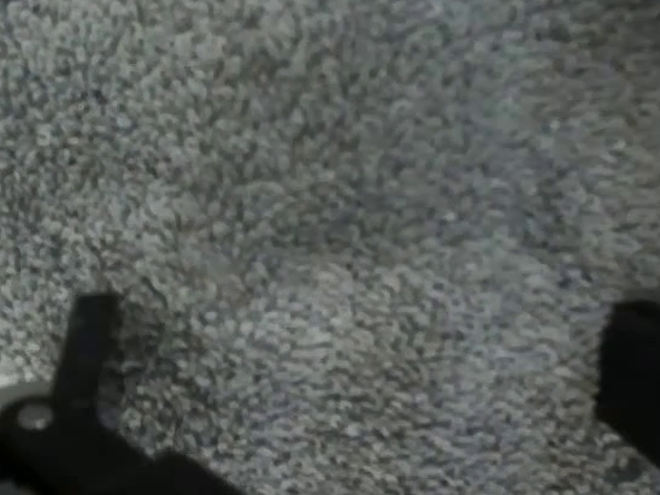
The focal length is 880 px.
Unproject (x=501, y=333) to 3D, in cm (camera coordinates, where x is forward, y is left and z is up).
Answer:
(16.6, -3.1, -1.5)

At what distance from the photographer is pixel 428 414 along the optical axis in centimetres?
17.2

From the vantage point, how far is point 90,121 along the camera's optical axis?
15.8 centimetres

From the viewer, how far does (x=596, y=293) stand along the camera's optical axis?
0.16m

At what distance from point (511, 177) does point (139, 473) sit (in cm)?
9.0

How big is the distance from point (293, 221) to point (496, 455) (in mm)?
61

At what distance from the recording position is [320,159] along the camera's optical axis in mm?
158

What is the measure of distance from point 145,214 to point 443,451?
73 millimetres

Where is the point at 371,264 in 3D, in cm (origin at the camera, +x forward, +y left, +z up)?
(16.5, -0.7, -0.3)

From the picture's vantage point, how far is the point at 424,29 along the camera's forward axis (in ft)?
0.49

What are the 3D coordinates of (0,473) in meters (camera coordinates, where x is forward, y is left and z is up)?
(0.108, 0.041, -0.029)

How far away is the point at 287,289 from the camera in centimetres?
16.6

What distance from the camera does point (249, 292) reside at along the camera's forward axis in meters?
0.17

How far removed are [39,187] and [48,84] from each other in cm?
2.0

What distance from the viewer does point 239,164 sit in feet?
0.52

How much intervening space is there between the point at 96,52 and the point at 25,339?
59mm

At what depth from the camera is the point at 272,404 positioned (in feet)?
0.56

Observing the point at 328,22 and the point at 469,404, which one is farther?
the point at 469,404

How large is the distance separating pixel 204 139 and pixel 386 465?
0.07 m
